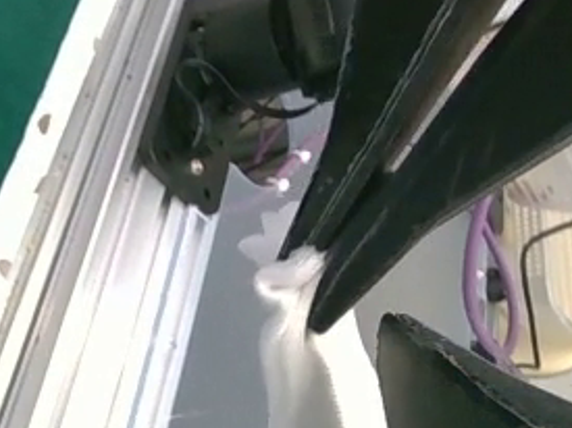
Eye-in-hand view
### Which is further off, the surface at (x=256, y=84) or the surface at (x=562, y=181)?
the surface at (x=562, y=181)

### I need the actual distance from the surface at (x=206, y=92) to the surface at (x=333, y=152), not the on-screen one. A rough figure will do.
~37 centimetres

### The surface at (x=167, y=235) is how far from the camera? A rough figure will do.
~46 centimetres

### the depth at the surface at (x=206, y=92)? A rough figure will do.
~49 centimetres

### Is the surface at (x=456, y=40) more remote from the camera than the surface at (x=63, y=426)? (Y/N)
N

